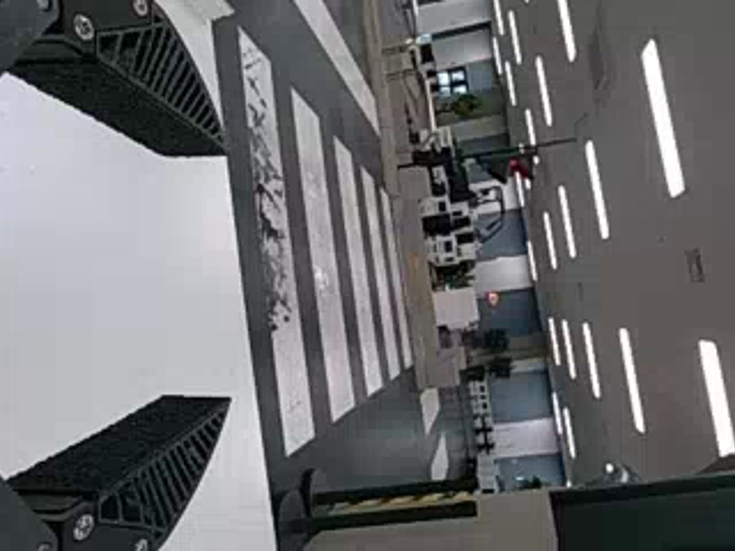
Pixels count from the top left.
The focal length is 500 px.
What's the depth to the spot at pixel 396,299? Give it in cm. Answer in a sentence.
From the viewpoint of this photo, the spot at pixel 396,299 is 600.5 cm away.

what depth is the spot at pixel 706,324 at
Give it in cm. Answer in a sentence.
The spot at pixel 706,324 has a depth from the camera of 361.5 cm.

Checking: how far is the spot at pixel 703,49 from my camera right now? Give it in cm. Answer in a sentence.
The spot at pixel 703,49 has a depth from the camera of 307.4 cm.

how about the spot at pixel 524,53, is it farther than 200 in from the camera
Yes

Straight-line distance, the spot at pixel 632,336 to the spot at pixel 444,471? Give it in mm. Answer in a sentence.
A string stretched from the spot at pixel 632,336 to the spot at pixel 444,471 would measure 3671 mm.

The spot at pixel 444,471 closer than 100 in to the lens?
No

